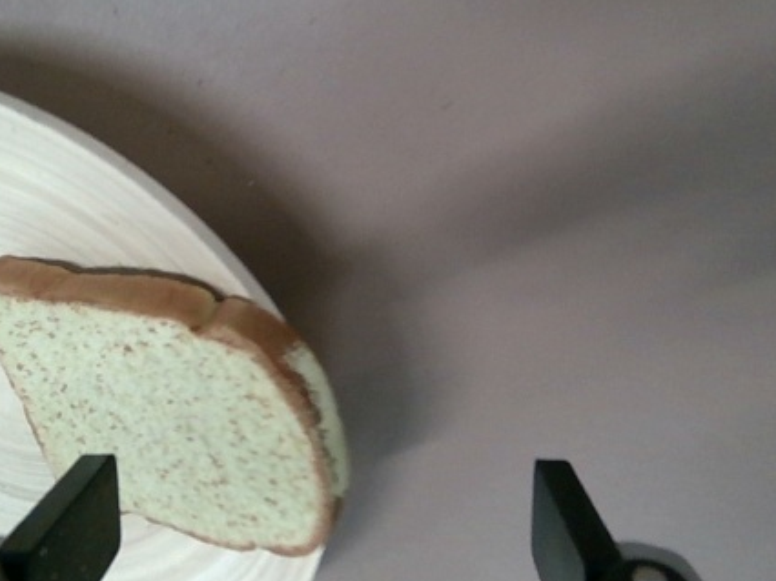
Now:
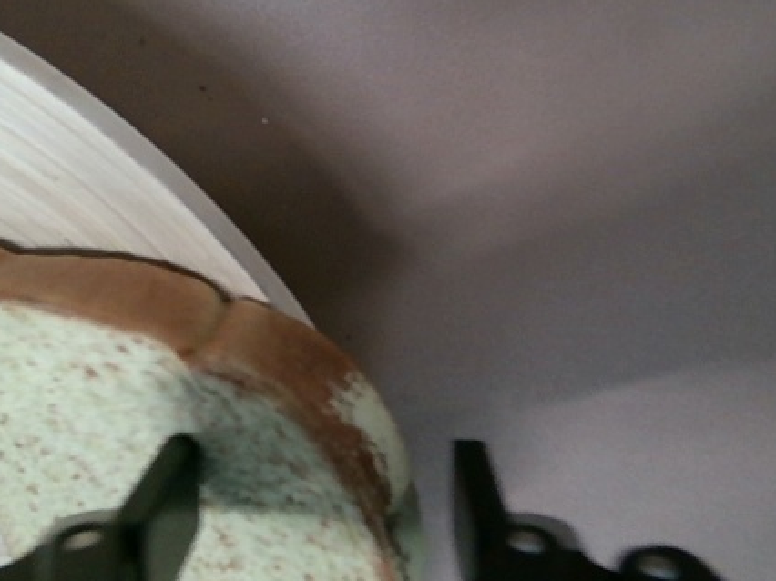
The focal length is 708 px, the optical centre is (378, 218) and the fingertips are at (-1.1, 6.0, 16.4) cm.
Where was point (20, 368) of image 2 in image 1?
[78, 350]
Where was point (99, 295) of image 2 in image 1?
[136, 297]
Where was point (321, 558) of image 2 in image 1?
[280, 465]
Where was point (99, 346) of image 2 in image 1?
[135, 330]
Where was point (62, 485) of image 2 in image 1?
[103, 434]
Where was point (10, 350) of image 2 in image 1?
[72, 337]
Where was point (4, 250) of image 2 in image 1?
[68, 271]
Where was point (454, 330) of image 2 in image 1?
[383, 322]
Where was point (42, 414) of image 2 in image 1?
[91, 382]
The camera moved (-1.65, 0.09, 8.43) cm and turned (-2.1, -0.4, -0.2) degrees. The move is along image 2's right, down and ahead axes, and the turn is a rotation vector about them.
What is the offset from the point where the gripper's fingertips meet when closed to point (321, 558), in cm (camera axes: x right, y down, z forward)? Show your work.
Same point in image 1: (280, 465)
Lens distortion: small
With the camera's turn undone = (280, 465) rotated by (2.1, 0.4, 0.2) degrees = (285, 436)
Parallax in y = 436 - 558 = -122 px
Pixels from centre = 436 - 218 = 218 px
Depth = (focal length * move down - pixels from centre * move ahead) / parallax = (708 * 0.09 - 218 * 8.43) / (-122) = (63.72 - 1837.74) / (-122) = -1774.02 / (-122) = 14.5 cm
Right of the camera = (x - centre x) * depth / focal length = (321 - 378) * 14.5 / 708 = -1.2 cm
Down from the camera = (y - centre y) * depth / focal length = (558 - 218) * 14.5 / 708 = 7.0 cm
From the fingertips = (right, down, depth) - fingertips = (-1.2, 7.0, 14.5) - (-1.1, 6.0, 16.4) = (-0.1, 1.0, -1.9) cm
Would closing now pinch that exact spot? yes
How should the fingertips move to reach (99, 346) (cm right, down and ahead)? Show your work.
Same point in image 1: (135, 330)
Lens distortion: small
With the camera's turn undone = (135, 330) rotated by (2.1, 0.4, 0.2) degrees = (141, 302)
Parallax in y = 302 - 346 = -44 px
Pixels from centre = 302 - 218 = 84 px
Depth = (focal length * move down - pixels from centre * move ahead) / parallax = (708 * 0.09 - 84 * 8.43) / (-44) = (63.72 - 708.12) / (-44) = -644.4 / (-44) = 14.6 cm
Right of the camera = (x - centre x) * depth / focal length = (99 - 378) * 14.6 / 708 = -5.8 cm
Down from the camera = (y - centre y) * depth / focal length = (346 - 218) * 14.6 / 708 = 2.6 cm
From the fingertips = (right, down, depth) - fingertips = (-5.8, 2.6, 14.6) - (-1.1, 6.0, 16.4) = (-4.7, -3.4, -1.8) cm
Would closing now pinch that exact spot? no
